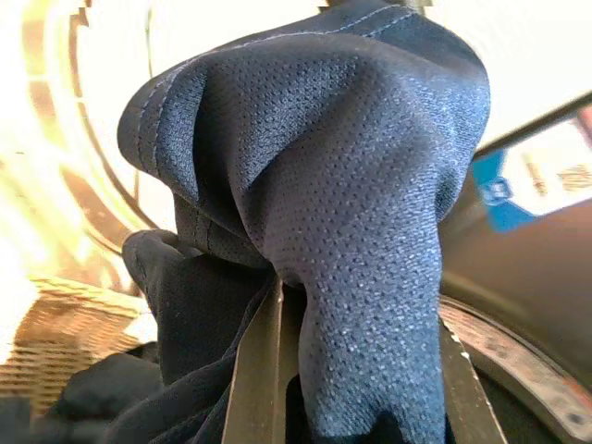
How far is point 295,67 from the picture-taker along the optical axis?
2.93 inches

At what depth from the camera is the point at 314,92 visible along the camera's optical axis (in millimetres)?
75

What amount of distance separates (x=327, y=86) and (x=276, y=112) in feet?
0.039

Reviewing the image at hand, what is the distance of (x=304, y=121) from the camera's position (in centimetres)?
7.6

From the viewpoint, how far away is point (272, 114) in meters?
0.076

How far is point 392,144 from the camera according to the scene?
0.069 m

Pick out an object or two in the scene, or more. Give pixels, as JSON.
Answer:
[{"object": "navy garment", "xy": [351, 213]}]

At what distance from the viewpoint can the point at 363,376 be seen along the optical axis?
0.205 feet

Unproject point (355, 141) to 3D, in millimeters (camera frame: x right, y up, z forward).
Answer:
(12, 16, 70)

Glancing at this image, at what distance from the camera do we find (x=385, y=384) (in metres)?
0.062

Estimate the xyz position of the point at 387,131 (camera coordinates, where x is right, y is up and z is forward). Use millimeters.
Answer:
(18, 18, 69)

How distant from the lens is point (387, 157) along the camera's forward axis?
0.068 metres

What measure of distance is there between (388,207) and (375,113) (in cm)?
1.9
